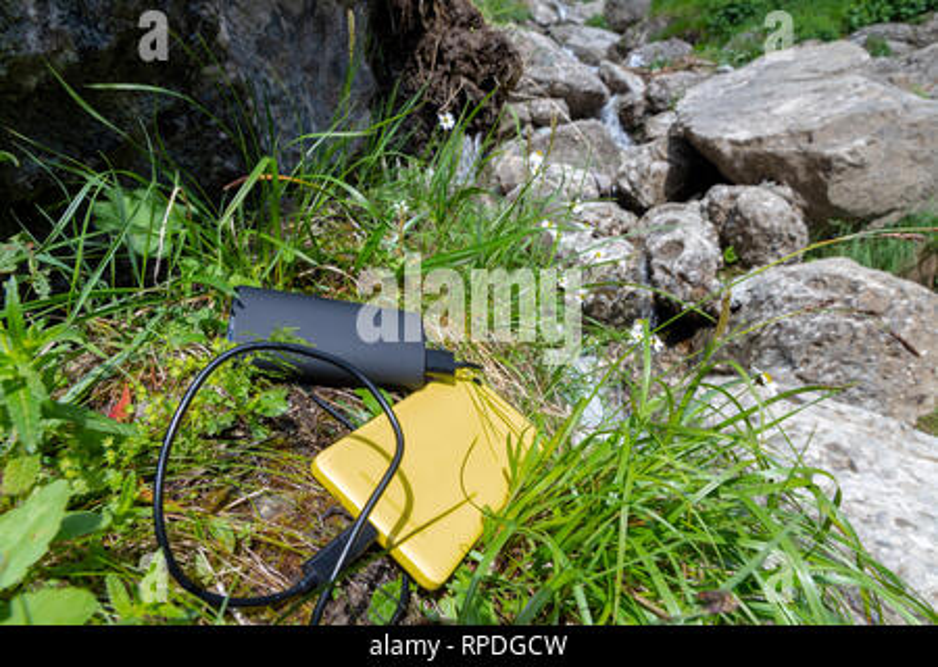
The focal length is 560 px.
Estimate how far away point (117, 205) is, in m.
0.434
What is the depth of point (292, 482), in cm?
35.8
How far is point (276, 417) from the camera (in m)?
0.393
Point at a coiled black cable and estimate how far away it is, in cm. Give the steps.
Position in the image: (349, 538)
Edges: (274, 342), (282, 601)
Size in pixels = sqrt((282 - 274)^2 + (601 - 342)^2) = 259 px
Actual size ≈ 14.0 cm
Depth = focal length * actual size / size in pixels = 560 * 14.0 / 259 = 30.3 cm
